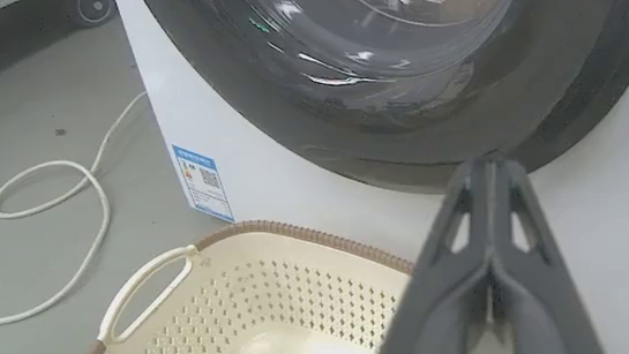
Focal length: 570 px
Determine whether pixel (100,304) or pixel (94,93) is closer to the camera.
pixel (100,304)
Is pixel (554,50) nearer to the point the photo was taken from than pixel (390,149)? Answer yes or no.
yes
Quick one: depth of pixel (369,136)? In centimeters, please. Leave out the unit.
50
